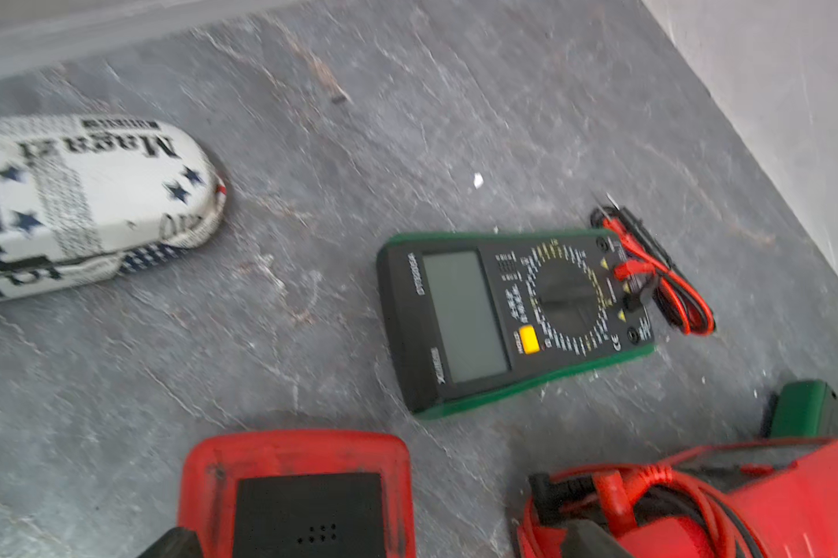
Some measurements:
Edge to edge, how wide is the green-edged multimeter located at (x=518, y=317)?
A. 2 centimetres
B. 8 centimetres
C. 4 centimetres
B

ok so the green-edged multimeter located at (x=518, y=317) and the face-down red multimeter located at (x=302, y=455), which one is further away from the camera in this shot
A. the green-edged multimeter
B. the face-down red multimeter
A

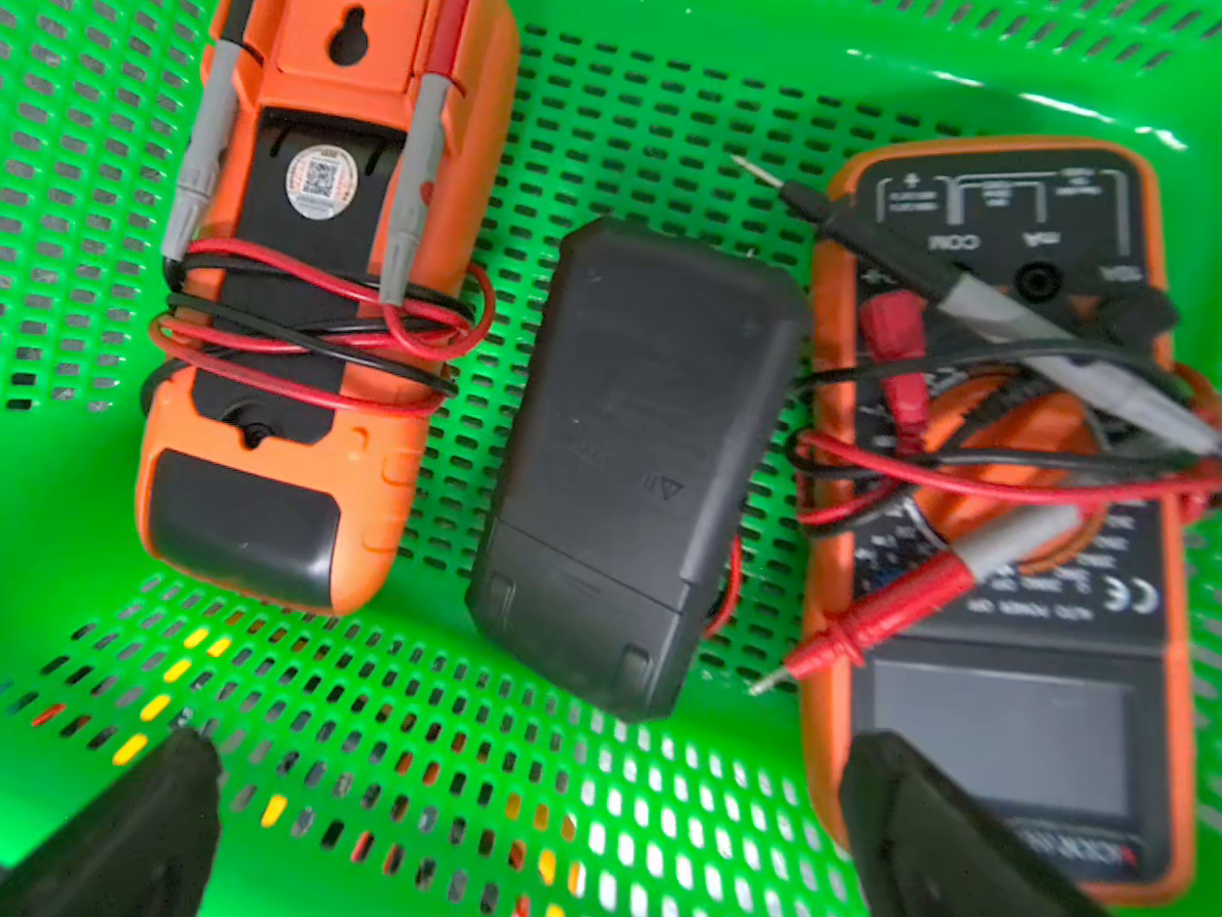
Edge to edge, how wide is the black multimeter located at (x=624, y=456)?
A. 4 centimetres
B. 2 centimetres
C. 6 centimetres
D. 3 centimetres
C

